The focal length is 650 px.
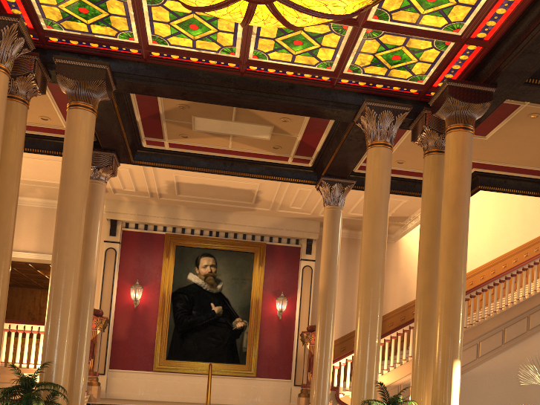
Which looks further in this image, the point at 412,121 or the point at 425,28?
the point at 412,121

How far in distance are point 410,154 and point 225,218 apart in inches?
244

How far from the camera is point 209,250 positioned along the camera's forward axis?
54.6 feet

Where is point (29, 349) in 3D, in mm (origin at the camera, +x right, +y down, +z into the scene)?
(-7654, 4693, 20818)

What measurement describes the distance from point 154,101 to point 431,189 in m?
4.44

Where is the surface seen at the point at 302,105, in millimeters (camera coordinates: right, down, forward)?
(445, -1303, 9439)

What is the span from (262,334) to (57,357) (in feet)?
28.8

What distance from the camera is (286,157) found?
12.3 meters

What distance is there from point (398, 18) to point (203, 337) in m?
10.3

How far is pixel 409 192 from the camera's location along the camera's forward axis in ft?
42.1

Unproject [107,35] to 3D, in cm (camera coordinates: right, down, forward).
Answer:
(-201, -199, 875)

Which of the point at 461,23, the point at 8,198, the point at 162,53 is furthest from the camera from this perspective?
the point at 162,53

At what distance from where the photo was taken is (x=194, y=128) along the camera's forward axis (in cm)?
1137

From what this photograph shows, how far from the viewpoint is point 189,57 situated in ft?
29.8

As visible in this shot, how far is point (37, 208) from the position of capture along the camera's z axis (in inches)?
659

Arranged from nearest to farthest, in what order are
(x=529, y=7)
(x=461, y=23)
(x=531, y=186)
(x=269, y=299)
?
(x=529, y=7), (x=461, y=23), (x=531, y=186), (x=269, y=299)

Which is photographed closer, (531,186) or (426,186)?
(426,186)

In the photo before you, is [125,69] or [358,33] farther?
[125,69]

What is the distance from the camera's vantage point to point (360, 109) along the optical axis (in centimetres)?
929

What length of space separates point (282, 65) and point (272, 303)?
8587mm

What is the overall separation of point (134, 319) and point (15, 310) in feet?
23.2

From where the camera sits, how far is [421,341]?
842cm

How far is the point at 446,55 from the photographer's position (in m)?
8.40
